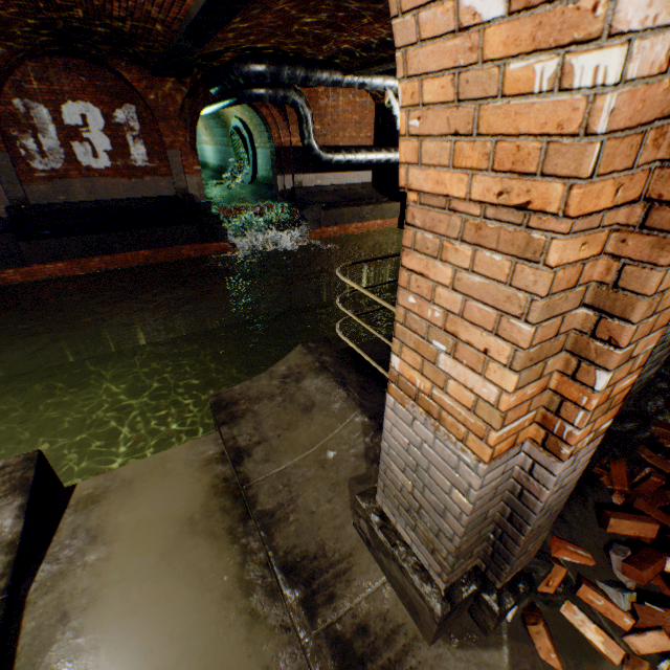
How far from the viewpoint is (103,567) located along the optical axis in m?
2.58

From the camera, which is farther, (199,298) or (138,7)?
(199,298)

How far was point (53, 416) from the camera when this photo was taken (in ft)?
35.2

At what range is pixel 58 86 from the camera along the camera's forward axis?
10.4 meters

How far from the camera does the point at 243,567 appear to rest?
8.47ft

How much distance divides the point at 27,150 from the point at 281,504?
14216mm

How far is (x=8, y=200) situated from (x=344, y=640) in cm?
1519

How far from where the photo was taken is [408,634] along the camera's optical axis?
82.4 inches

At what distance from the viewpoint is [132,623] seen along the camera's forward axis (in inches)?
90.0

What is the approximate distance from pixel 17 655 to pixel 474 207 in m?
3.67

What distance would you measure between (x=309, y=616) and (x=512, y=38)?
3.00 meters

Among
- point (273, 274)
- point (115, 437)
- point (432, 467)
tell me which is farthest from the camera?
point (273, 274)

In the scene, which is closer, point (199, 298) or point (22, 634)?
point (22, 634)

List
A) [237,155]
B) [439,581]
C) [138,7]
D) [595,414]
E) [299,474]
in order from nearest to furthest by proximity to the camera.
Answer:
[595,414]
[439,581]
[299,474]
[138,7]
[237,155]

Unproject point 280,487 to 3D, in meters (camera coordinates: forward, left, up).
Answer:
(3.02, 0.50, -1.37)

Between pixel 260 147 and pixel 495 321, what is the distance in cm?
1958

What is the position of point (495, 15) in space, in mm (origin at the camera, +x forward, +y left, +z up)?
(836, -401, 799)

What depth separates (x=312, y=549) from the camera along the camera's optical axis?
2566 millimetres

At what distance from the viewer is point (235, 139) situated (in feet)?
64.8

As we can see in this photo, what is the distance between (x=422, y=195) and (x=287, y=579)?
264cm

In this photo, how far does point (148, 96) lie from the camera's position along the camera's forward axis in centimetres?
1109

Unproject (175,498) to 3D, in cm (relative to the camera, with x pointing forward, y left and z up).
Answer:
(317, 151, -155)

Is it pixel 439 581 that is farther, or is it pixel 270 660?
pixel 270 660
